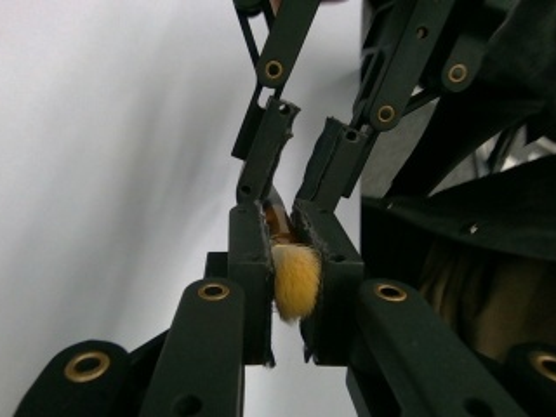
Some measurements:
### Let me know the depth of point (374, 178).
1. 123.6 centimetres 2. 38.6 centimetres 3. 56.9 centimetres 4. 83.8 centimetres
1

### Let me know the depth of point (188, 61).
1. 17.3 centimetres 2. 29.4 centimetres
2

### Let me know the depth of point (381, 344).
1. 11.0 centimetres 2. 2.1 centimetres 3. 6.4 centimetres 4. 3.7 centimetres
3

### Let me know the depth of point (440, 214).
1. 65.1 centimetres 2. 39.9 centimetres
2

